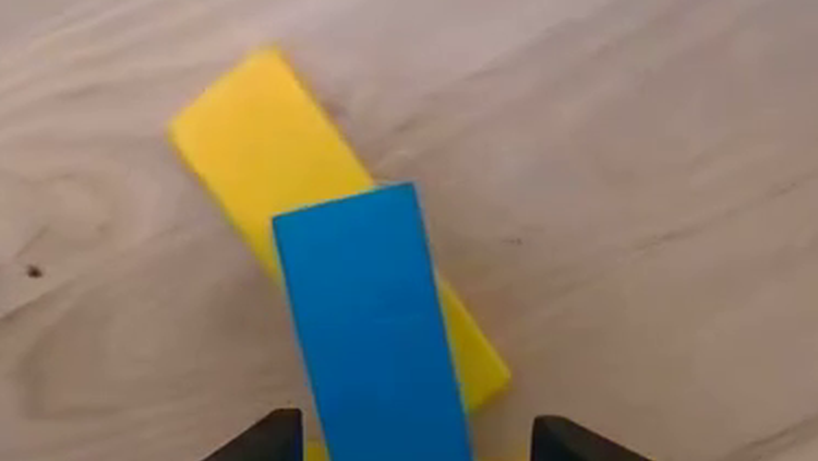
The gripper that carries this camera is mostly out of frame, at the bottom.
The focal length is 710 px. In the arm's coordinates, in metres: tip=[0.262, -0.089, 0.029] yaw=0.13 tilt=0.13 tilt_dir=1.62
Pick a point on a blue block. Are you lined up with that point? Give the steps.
Blue block: pixel (385, 396)
Going straight down, the gripper lands at: (408, 430)
Offset right in the picture ≈ -0.003 m
Offset up in the picture ≈ 0.005 m
Picture right, in the arm's axes = (cos(yaw), sin(yaw)) = (cos(0.13), sin(0.13)) = (0.992, 0.130)
Picture up, in the arm's axes = (-sin(yaw), cos(yaw)) = (-0.130, 0.992)
Move = offset right × picture right + offset up × picture up = -0.003 × (0.992, 0.130) + 0.005 × (-0.130, 0.992) = (-0.004, 0.005) m
Target = tip + move = (0.262, -0.089) + (-0.004, 0.005) = (0.258, -0.084) m
Distance to move = √((-0.004)² + 0.005²) = 0.006 m
Lined up (within 0.02 m)? 0.006 < 0.02, so yes
